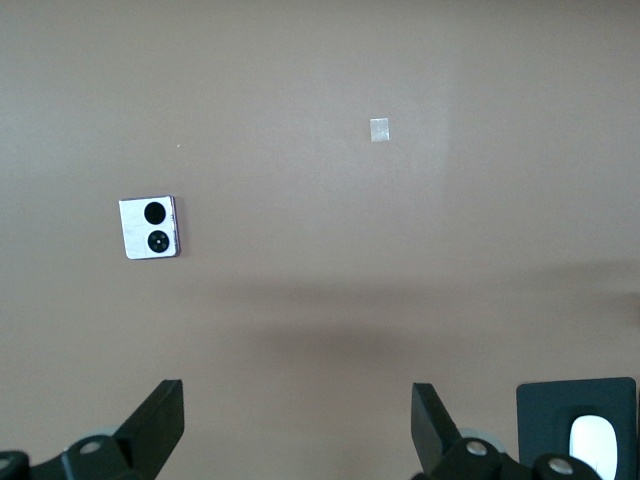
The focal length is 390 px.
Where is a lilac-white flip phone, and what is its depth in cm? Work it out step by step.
Location: (151, 228)
Opposite edges: (146, 198), (152, 258)
Size in pixels = sqrt((152 - 146)^2 + (258 - 198)^2) = 60 px
True size ≈ 8.4 cm
Distance = focal length * true size / size in pixels = 390 * 8.4 / 60 = 54.6 cm
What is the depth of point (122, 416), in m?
0.590
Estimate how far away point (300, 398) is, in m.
0.569
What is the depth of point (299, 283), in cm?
55.0
